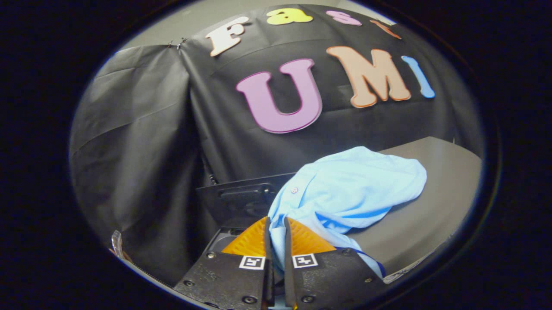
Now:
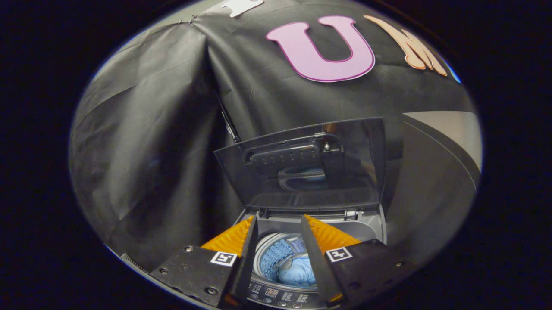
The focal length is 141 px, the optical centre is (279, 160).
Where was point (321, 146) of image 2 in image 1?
[262, 191]
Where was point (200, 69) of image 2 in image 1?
[184, 114]
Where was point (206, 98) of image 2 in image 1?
[189, 142]
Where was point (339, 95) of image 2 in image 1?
[291, 143]
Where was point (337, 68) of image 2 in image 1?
[288, 120]
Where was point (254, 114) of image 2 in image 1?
[226, 158]
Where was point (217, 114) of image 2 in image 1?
[197, 156]
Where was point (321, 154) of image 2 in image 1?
[263, 195]
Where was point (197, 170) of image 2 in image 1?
[183, 199]
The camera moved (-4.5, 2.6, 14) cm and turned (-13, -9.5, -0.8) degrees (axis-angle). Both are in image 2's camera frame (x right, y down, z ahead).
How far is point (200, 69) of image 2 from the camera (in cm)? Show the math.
Same point in image 1: (184, 114)
Lens distortion: too large to triangulate
Depth ≈ 31.4 cm
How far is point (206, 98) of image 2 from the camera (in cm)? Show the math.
Same point in image 1: (189, 142)
Lens distortion: too large to triangulate
Depth ≈ 36.4 cm
